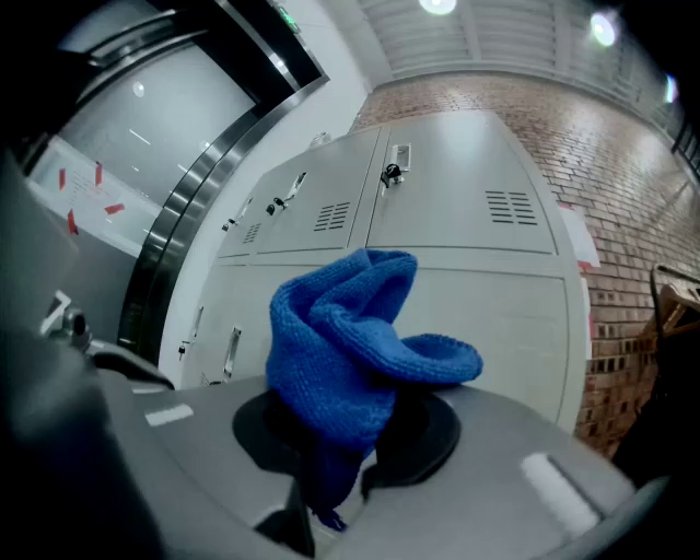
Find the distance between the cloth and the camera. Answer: 0.062 m.
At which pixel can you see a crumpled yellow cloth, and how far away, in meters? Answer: I can't find the crumpled yellow cloth in this picture.
